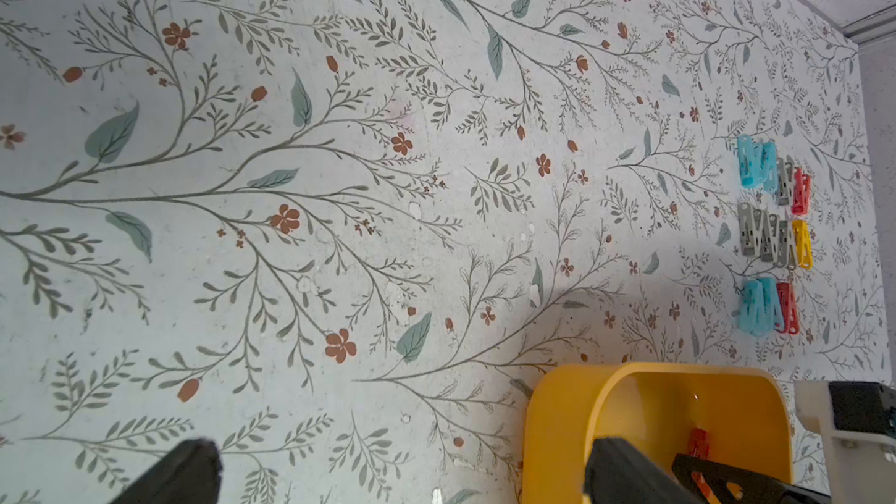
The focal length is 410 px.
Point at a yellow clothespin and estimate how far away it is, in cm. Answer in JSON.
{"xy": [798, 223], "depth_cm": 52.9}
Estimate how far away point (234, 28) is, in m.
0.238
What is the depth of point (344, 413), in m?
0.247
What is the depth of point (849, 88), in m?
0.673
